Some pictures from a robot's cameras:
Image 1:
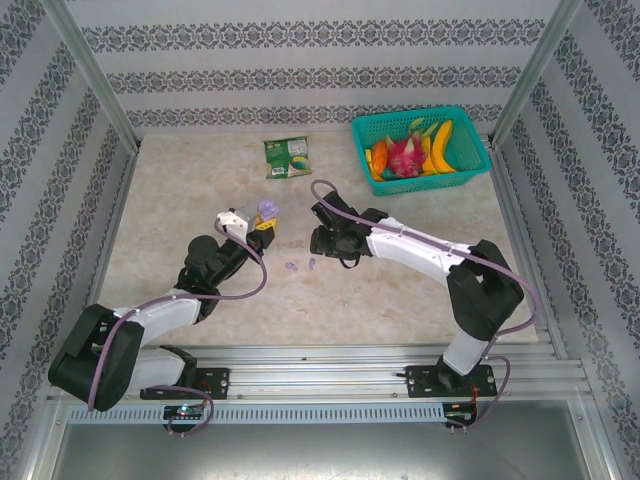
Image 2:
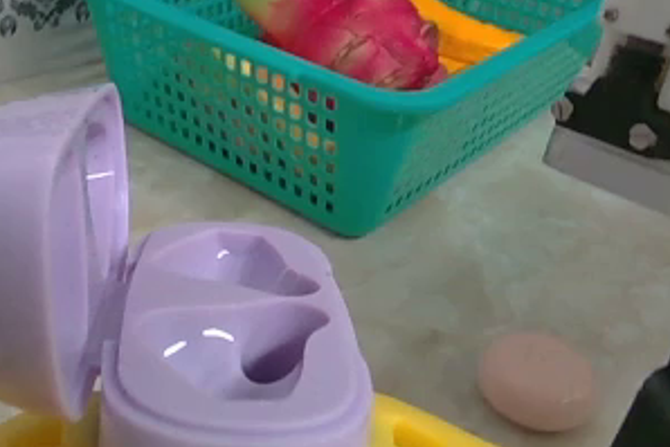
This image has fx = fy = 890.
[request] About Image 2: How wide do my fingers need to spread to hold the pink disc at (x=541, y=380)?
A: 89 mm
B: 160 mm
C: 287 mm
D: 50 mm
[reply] D
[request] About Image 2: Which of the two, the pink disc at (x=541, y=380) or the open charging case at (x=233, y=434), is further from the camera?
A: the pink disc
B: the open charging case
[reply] A
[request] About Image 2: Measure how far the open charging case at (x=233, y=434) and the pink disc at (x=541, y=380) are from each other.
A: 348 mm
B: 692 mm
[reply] A
